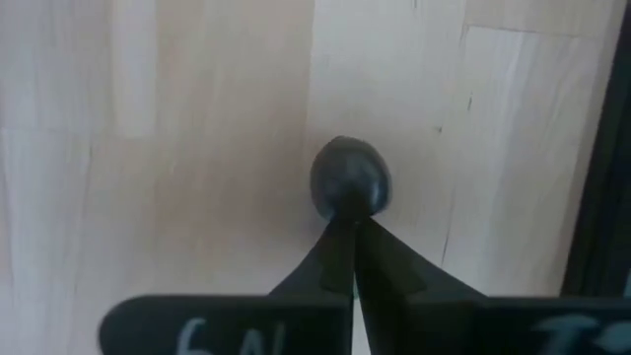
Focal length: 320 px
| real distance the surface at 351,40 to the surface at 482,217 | 6.9 cm |
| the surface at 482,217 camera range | 10.3 cm |
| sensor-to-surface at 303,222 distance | 10.0 cm |
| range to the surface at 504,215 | 10.3 cm |
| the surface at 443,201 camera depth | 10.1 cm |
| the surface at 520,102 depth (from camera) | 9.7 cm |
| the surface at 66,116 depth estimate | 8.9 cm |
